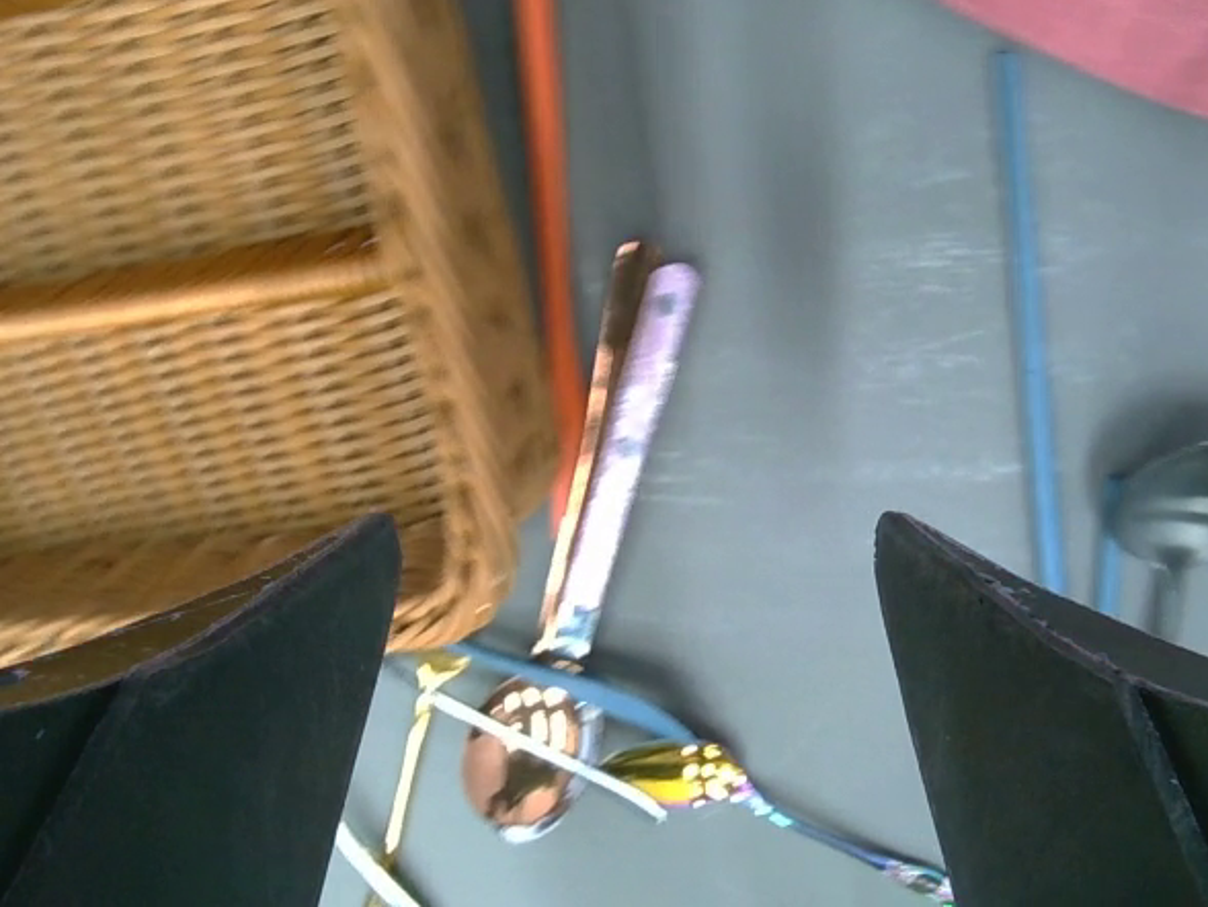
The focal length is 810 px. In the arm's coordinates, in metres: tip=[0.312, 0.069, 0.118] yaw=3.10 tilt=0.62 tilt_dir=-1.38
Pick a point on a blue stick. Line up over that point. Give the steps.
Blue stick: at (1028, 296)
Spot straight below the gripper: (694, 395)
Gap right in the image ≈ 0.094 m
Gap up in the image ≈ 0.034 m
Image right, in the arm's axes = (cos(yaw), sin(yaw)) = (cos(3.10), sin(3.10)) = (-0.999, 0.042)
Image up, in the arm's axes = (-sin(yaw), cos(yaw)) = (-0.042, -0.999)
Move = gap right × image right + gap up × image up = 0.094 × (-0.999, 0.042) + 0.034 × (-0.042, -0.999) = (-0.095, -0.030) m
Target = tip + move = (0.312, 0.069) + (-0.095, -0.030) = (0.217, 0.039) m
Length of the move = √((-0.095)² + (-0.030)²) = 0.100 m
Lined up to begin with (within 0.02 m)? 0.100 ≥ 0.02, so no
